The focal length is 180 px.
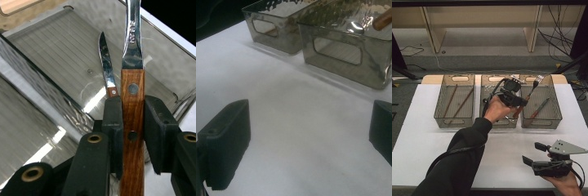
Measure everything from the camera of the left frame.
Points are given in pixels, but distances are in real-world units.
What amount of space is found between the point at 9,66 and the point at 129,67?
0.735 feet

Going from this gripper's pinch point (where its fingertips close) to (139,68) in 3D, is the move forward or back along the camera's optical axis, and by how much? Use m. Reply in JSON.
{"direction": "back", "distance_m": 0.026}

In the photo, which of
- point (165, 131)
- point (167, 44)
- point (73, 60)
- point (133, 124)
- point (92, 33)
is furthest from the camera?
point (92, 33)

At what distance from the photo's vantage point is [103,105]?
249mm

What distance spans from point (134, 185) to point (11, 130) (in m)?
0.178

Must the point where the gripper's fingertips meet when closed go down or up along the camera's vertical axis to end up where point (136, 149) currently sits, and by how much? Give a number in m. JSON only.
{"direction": "down", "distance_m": 0.018}

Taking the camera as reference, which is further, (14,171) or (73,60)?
(73,60)

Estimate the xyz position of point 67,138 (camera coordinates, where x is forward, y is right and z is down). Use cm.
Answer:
(22.5, -3.7, 5.0)

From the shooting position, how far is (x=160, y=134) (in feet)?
0.221

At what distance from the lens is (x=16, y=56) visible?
0.195 metres

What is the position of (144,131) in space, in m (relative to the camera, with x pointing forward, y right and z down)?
(0.087, 0.024, 0.017)

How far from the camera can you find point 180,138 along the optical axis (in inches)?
2.52

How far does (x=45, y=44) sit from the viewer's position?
0.286m

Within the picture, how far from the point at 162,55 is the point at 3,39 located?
196 mm

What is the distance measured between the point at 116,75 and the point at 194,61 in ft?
0.371

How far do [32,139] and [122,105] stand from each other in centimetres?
16.5

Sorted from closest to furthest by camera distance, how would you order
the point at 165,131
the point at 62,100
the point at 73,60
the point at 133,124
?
the point at 165,131 < the point at 133,124 < the point at 62,100 < the point at 73,60

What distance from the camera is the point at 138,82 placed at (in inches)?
3.35

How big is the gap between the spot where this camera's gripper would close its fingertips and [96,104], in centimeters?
14.0

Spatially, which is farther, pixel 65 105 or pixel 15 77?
pixel 15 77

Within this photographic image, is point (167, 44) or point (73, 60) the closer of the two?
point (167, 44)

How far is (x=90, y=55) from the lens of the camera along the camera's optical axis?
0.287 metres

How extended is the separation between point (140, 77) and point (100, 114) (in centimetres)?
16.1

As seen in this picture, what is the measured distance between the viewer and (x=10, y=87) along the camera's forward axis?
243mm

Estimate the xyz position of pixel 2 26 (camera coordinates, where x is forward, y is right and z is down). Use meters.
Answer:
(0.269, -0.135, -0.102)

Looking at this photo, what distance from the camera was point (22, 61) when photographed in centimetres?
19.3

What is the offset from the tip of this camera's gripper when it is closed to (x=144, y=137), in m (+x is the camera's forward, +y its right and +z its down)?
(-0.025, 0.001, 0.012)
